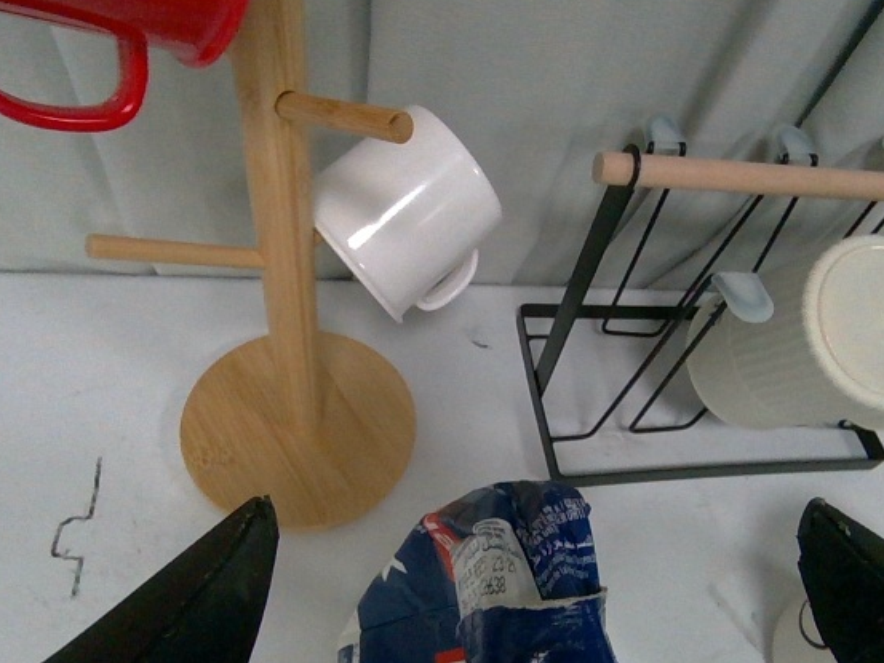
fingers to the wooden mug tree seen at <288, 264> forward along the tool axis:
15.3 centimeters
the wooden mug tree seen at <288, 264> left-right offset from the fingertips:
left 7.7 centimeters
